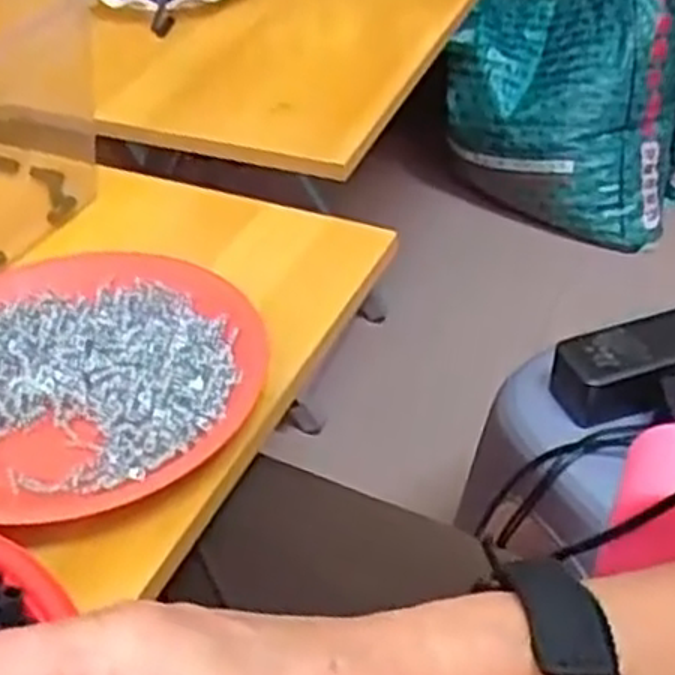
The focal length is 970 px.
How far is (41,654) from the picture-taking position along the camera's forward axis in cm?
24.9

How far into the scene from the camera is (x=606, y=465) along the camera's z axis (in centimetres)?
72.3

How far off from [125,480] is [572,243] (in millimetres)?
1105

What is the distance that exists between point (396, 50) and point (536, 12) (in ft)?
1.205

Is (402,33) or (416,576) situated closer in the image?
(416,576)

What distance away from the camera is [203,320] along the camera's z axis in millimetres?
525

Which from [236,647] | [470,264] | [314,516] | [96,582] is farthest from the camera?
[470,264]

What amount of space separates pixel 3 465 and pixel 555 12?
117.8 centimetres

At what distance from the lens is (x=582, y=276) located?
4.709ft

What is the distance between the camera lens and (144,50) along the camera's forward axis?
114.5cm

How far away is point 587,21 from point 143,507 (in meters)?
1.170

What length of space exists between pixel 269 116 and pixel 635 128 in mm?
550

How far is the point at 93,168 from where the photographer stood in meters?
0.673

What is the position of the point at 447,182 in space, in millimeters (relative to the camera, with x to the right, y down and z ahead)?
(172, -243, 1512)

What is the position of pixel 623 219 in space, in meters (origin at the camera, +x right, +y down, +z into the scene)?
(0.420, -0.173, 1.430)

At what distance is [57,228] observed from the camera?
631 mm

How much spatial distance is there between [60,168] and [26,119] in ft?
0.317

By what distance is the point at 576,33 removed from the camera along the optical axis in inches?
54.71

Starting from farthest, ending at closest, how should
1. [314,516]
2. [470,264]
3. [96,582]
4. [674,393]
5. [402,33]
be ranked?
[470,264], [402,33], [674,393], [314,516], [96,582]

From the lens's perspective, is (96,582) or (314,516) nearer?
(96,582)

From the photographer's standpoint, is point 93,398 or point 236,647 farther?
point 93,398

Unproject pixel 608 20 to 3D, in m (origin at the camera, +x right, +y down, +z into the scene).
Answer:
(0.385, -0.451, 1.373)

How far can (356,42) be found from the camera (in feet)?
3.754
